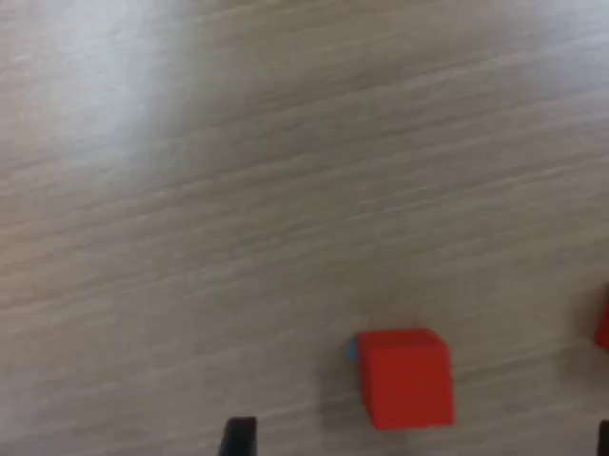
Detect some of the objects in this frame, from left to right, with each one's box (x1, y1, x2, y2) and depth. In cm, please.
- red cube: [358, 329, 454, 430], 18.1 cm
- red cube: [595, 303, 609, 350], 20.5 cm

